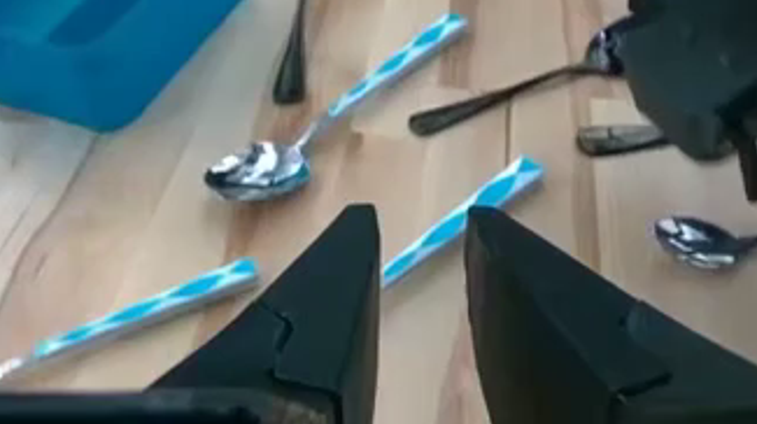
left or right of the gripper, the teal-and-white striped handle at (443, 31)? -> right
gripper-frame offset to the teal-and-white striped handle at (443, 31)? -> 1.7 inches right, 2.4 inches down, 14.1 inches forward
